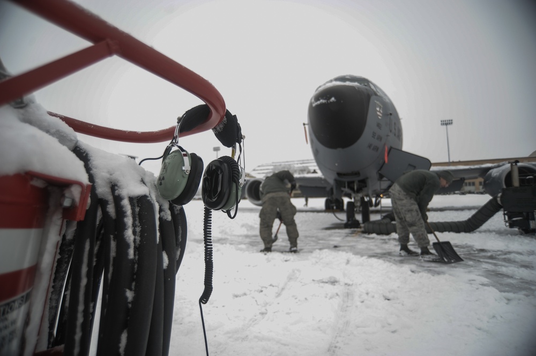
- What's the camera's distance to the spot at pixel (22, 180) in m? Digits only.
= 1.33
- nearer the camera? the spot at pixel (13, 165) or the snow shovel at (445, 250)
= spot at pixel (13, 165)
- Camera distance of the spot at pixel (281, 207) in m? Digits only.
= 5.47
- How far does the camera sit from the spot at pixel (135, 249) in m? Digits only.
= 1.60
